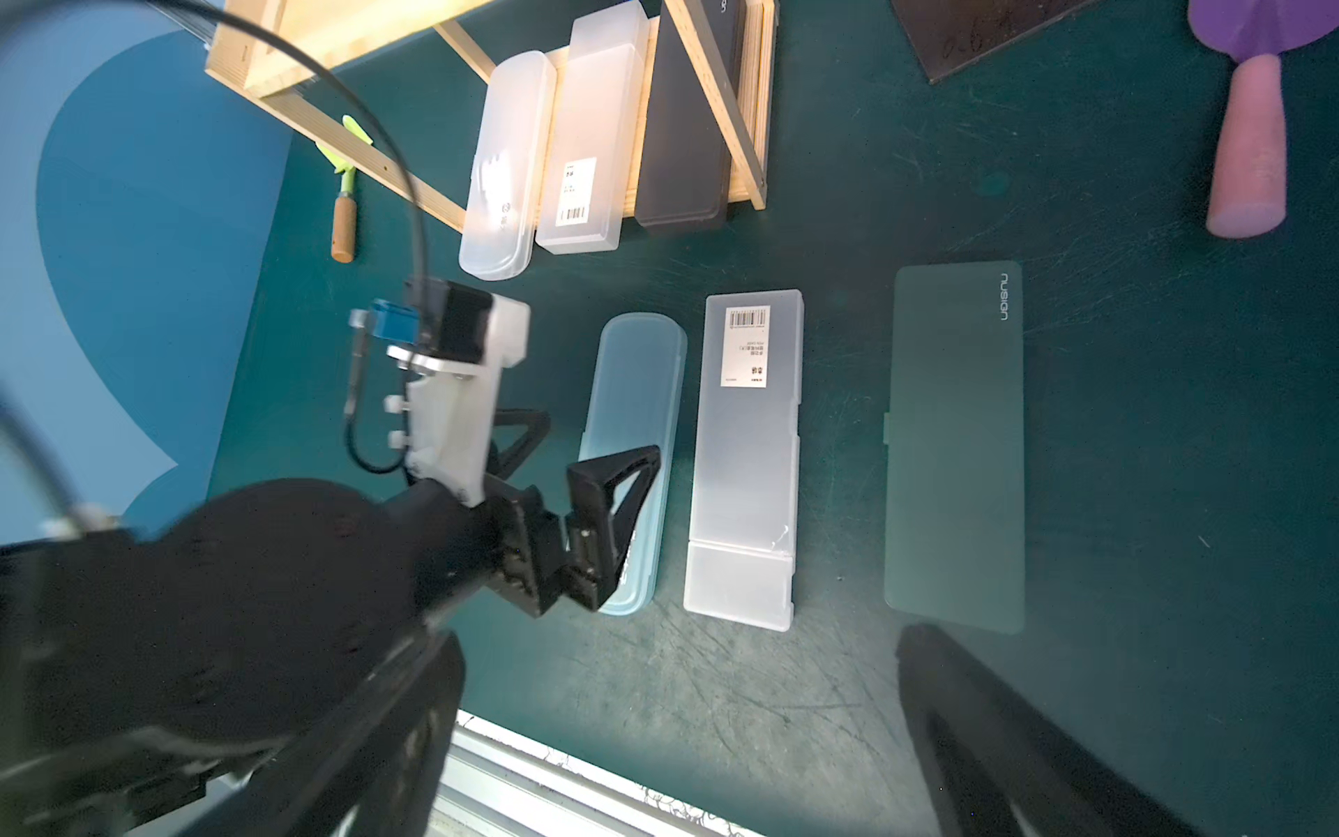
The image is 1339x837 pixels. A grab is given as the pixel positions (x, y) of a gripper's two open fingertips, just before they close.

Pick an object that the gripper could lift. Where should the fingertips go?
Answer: [[692, 448], [814, 453]]

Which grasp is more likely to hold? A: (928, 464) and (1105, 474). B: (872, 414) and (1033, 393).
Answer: B

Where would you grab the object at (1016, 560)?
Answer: [[870, 432], [1037, 442]]

